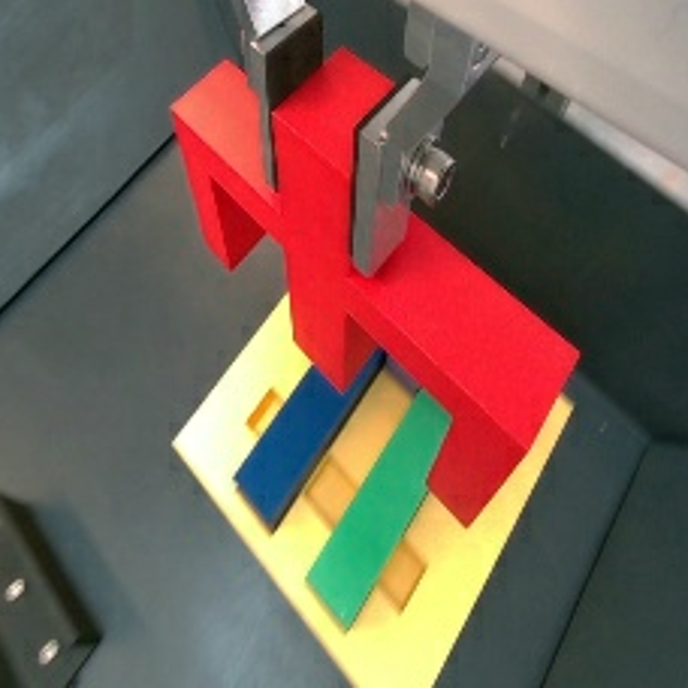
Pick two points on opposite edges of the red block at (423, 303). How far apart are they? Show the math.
Actual size: about 15.6 cm
Edge pixels: (215, 72), (538, 430)
Size in the image = sqrt((538 - 215)^2 + (430 - 72)^2) = 482 px
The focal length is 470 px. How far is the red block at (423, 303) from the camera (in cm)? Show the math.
Distance = focal length * actual size / size in the image = 470 * 15.6 / 482 = 15.2 cm
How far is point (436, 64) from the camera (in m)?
0.106
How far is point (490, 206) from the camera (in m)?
0.431
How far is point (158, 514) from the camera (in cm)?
41.4
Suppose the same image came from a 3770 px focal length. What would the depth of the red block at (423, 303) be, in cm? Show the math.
Distance = focal length * actual size / size in the image = 3770 * 15.6 / 482 = 122.0 cm
